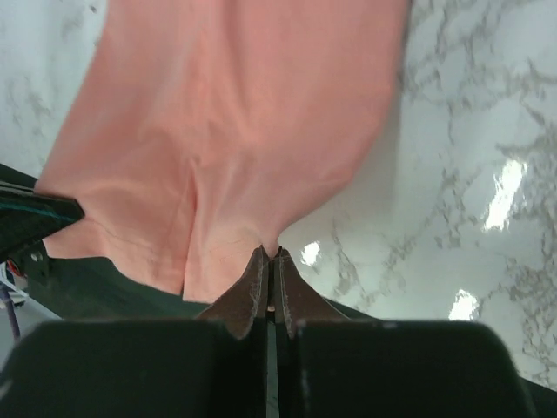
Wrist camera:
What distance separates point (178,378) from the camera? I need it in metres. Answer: ~0.031 metres
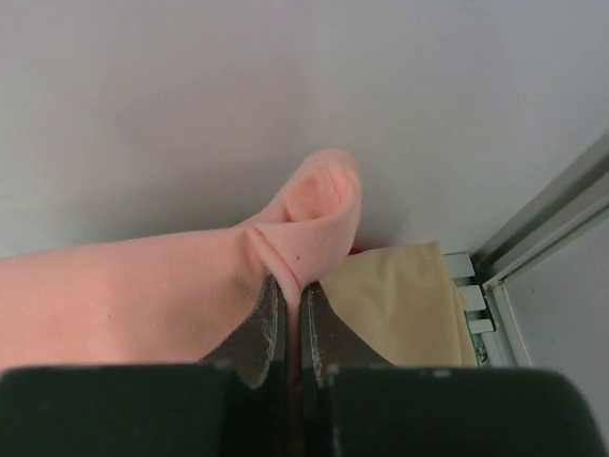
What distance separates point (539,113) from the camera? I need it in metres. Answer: ~0.204 metres
